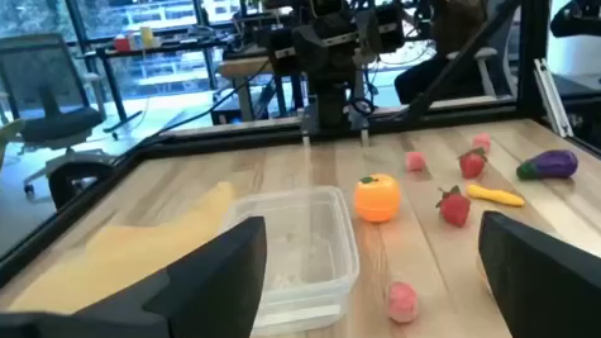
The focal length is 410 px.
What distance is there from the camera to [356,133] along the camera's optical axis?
0.750 metres

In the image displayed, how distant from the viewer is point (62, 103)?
11.856 feet

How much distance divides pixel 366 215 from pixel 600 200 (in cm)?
26.7

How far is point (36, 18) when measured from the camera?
4.573m

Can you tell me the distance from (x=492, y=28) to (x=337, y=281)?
0.587 m

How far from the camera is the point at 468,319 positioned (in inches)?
12.35

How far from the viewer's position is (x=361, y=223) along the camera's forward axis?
0.472 m

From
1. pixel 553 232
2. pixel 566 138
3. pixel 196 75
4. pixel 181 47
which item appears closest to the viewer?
pixel 553 232

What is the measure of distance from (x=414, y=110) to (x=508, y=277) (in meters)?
0.686

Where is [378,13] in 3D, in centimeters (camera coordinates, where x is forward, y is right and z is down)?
(55.6, 10.9, -21.5)

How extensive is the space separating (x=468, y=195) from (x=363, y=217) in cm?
13.7

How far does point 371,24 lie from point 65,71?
12.138 ft

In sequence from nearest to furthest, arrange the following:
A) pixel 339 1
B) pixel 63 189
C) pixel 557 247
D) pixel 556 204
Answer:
pixel 557 247 < pixel 556 204 < pixel 339 1 < pixel 63 189

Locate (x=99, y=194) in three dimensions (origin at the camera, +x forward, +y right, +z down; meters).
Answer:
(0.646, -0.303, 0.038)

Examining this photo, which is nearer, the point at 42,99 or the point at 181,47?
the point at 42,99

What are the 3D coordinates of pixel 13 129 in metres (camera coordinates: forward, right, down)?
(0.163, -0.109, -0.015)

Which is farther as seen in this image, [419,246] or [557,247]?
[419,246]

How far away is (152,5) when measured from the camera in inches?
171.36

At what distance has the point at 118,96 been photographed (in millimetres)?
4411

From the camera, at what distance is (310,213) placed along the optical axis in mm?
465

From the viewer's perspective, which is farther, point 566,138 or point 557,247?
point 566,138

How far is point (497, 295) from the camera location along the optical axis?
93 mm
